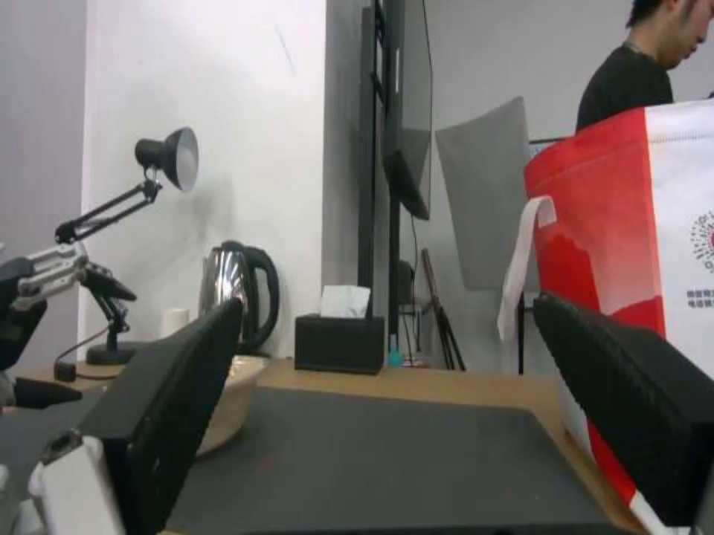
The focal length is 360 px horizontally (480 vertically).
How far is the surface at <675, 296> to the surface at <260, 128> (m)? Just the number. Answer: 0.949
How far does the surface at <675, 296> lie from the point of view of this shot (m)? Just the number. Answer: 0.278
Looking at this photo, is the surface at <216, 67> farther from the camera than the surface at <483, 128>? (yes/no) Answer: no
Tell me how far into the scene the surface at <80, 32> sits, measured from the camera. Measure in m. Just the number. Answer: 1.135
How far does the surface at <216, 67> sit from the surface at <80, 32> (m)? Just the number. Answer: 0.492
